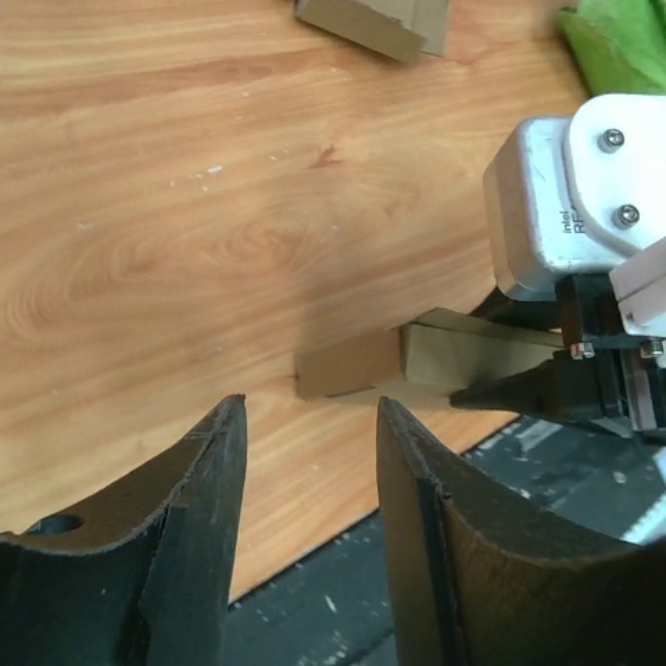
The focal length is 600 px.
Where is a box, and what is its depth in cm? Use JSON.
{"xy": [425, 360], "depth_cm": 26.0}
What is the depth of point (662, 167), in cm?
14.5
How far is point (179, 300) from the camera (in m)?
0.309
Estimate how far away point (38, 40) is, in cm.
29.5
